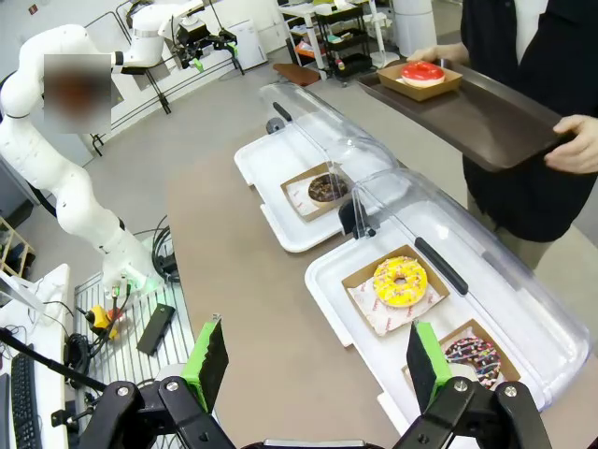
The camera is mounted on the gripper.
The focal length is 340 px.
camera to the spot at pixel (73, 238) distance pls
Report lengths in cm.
269.4
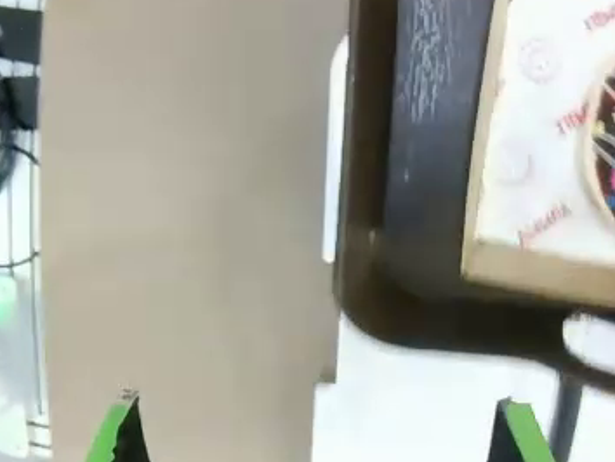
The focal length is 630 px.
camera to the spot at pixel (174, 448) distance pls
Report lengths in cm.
53.5
